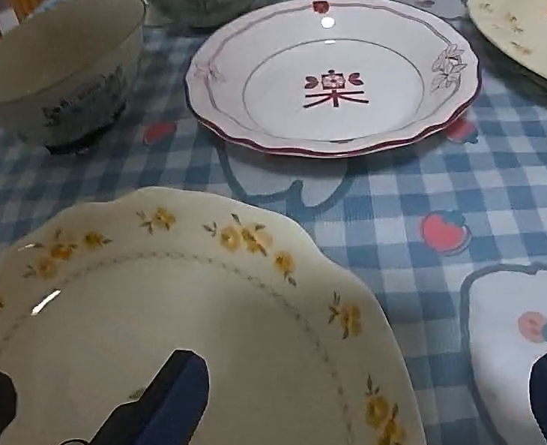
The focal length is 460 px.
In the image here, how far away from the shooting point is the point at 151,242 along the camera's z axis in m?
0.21

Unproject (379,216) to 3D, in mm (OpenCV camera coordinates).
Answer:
(52, -3, 224)

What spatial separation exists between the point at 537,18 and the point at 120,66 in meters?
0.33

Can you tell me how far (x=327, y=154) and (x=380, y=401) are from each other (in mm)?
115

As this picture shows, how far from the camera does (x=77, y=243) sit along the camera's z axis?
20.6 cm

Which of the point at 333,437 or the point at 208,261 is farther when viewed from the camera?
the point at 208,261

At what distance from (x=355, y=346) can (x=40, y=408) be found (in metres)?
0.14

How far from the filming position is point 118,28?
0.927 ft

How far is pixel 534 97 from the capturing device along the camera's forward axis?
26.8 centimetres

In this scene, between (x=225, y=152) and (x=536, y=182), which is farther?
(x=225, y=152)

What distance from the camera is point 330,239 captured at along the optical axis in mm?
220

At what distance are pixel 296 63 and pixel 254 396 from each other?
8.90 inches

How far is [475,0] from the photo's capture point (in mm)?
296

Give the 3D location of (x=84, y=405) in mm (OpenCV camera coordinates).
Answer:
(-85, 76, 177)

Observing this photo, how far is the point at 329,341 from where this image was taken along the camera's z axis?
166 mm

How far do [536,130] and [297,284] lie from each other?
18.8cm

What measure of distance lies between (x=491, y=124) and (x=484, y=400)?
0.564 ft

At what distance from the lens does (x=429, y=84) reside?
265mm

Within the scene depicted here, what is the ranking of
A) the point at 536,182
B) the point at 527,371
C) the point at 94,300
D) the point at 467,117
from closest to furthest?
the point at 527,371 < the point at 94,300 < the point at 536,182 < the point at 467,117

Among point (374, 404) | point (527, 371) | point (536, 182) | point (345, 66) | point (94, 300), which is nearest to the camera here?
point (374, 404)

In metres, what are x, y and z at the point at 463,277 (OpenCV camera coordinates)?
(0.086, 0.025, 0.197)

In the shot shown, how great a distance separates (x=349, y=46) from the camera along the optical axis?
0.31 metres
